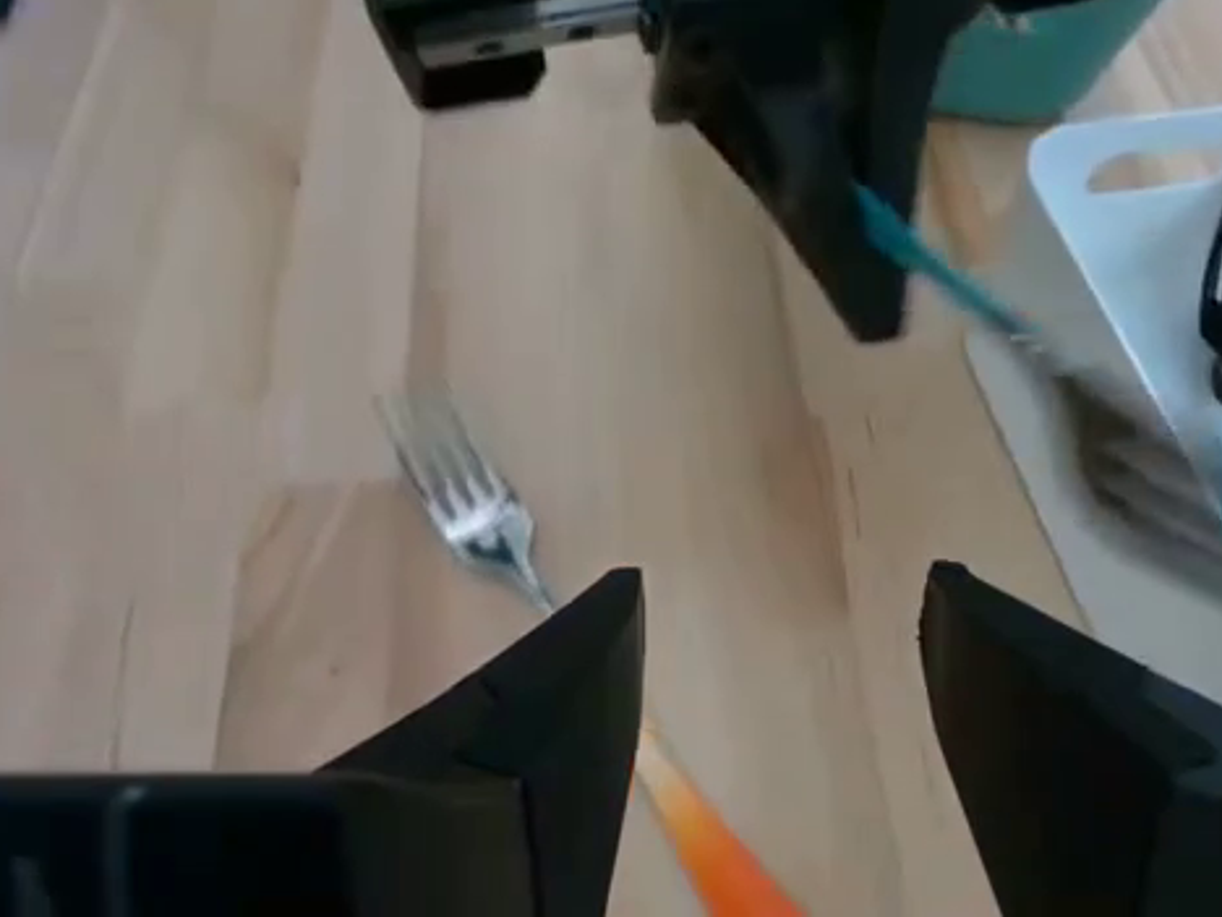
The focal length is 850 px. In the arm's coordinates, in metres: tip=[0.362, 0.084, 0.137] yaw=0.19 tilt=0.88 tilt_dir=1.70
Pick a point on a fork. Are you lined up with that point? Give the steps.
Fork: pixel (476, 510)
Spot straight below the gripper: (715, 778)
Gap right in the picture ≈ -0.076 m
Gap up in the picture ≈ 0.079 m
Picture right, in the arm's axes = (cos(yaw), sin(yaw)) = (cos(0.19), sin(0.19)) = (0.982, 0.189)
Picture up, in the arm's axes = (-sin(yaw), cos(yaw)) = (-0.189, 0.982)
Move = gap right × picture right + gap up × picture up = -0.076 × (0.982, 0.189) + 0.079 × (-0.189, 0.982) = (-0.090, 0.063) m
Goal = tip + move = (0.362, 0.084) + (-0.090, 0.063) = (0.272, 0.147) m
Distance to move = √((-0.090)² + 0.063²) = 0.110 m
Lined up (within 0.02 m)? 0.110 ≥ 0.02, so no
